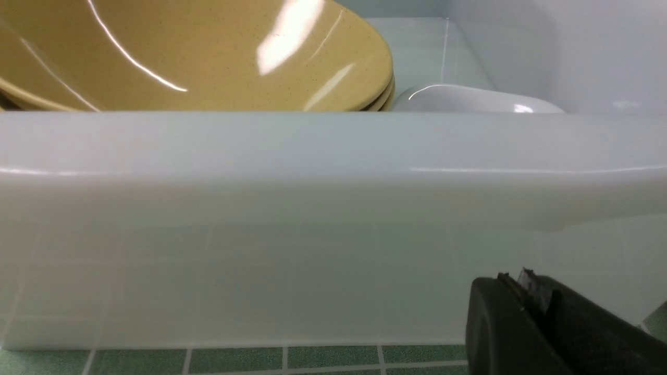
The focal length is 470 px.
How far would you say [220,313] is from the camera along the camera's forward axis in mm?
197

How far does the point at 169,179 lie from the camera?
12.4 cm

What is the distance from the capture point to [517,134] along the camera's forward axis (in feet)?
0.442

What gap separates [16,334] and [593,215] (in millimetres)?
233

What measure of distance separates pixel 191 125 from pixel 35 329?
137mm

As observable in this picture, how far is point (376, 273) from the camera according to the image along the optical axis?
0.565ft

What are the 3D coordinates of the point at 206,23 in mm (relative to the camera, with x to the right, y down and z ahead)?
(-94, -123, 342)

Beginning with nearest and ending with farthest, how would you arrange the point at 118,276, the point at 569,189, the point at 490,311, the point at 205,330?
the point at 490,311, the point at 569,189, the point at 118,276, the point at 205,330

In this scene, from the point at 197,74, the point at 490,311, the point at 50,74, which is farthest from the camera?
the point at 197,74

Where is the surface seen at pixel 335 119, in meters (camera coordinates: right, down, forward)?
(0.000, -0.022, 0.137)

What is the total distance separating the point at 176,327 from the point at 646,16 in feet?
0.954

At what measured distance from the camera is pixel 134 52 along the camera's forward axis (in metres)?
0.318

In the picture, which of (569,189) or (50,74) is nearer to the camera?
(569,189)

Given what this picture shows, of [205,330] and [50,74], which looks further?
[50,74]

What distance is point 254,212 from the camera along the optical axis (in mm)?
132

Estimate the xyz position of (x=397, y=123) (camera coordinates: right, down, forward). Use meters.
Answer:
(0.018, -0.020, 0.136)

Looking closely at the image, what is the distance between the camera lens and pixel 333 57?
324mm

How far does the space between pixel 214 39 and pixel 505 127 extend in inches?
10.42

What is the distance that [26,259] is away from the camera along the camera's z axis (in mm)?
157

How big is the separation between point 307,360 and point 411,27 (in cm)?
45.5

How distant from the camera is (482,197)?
12.5cm

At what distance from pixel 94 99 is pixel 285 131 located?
0.206m

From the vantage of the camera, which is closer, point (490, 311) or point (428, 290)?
point (490, 311)
